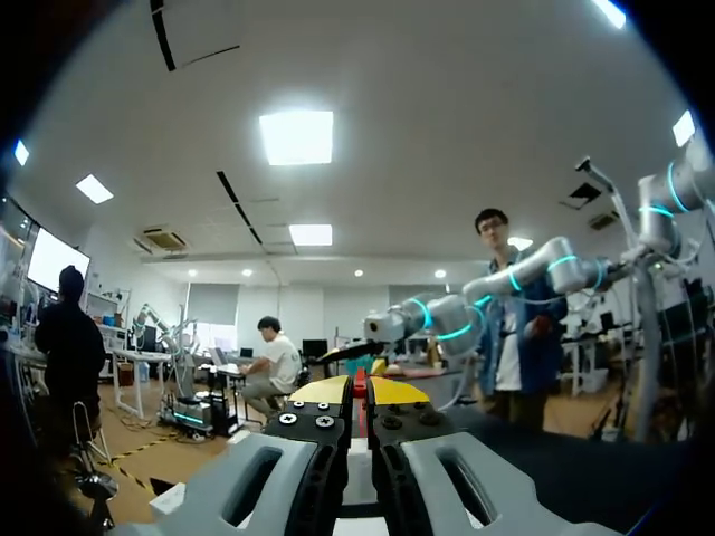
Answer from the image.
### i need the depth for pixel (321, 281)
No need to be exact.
Roughly 5.3 m.

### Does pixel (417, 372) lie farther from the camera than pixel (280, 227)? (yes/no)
No.

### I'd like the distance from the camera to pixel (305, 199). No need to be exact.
Roughly 2.6 m.

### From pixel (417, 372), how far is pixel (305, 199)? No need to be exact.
Roughly 2.2 m.

